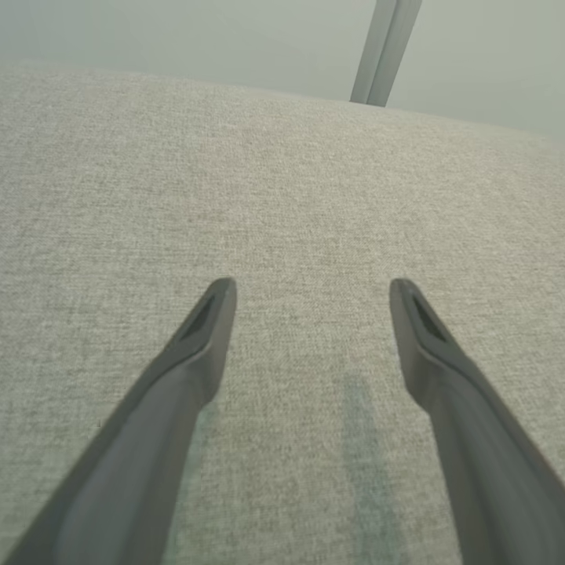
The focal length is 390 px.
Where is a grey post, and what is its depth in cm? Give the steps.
Position in the image: (383, 51)
Opposite edges: (364, 44), (403, 56)
Size in the image = √((403 - 364)² + (56 - 44)²) = 41 px
Actual size ≈ 6.6 cm
Distance = focal length · actual size / size in the image = 390 · 6.6 / 41 = 62.8 cm
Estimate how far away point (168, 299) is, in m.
0.126
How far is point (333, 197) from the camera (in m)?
0.187
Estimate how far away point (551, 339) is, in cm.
15.1
